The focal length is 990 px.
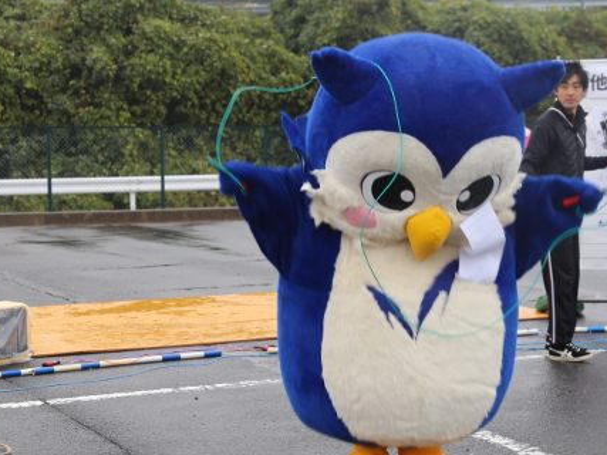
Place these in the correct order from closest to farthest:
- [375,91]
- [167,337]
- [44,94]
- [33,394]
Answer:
[375,91] < [33,394] < [167,337] < [44,94]

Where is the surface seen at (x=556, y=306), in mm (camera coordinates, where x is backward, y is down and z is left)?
(-6748, 539, -1731)

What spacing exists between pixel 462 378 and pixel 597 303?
599 centimetres

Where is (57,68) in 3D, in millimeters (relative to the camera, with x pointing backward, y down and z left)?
(-21589, -3398, 5274)

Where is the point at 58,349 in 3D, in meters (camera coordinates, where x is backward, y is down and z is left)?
(-7.03, 0.86, 1.72)

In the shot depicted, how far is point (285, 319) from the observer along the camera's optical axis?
3.94m

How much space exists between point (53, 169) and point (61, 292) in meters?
9.95

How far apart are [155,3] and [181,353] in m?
17.0

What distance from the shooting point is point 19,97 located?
2155 cm

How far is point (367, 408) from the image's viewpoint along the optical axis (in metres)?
3.68

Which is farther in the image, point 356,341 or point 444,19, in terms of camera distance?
point 444,19

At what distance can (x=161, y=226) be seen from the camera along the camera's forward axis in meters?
18.4

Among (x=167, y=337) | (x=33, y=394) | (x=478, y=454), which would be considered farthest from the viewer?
(x=167, y=337)

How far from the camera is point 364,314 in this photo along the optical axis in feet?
12.1

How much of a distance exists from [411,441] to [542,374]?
9.56ft

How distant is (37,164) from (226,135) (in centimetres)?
389

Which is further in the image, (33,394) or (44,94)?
(44,94)

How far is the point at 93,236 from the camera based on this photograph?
16149mm

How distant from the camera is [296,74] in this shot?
23656 millimetres

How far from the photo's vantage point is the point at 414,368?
364cm

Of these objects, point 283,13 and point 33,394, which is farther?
point 283,13

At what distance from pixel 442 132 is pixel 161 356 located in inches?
147

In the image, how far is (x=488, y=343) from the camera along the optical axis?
3794 millimetres
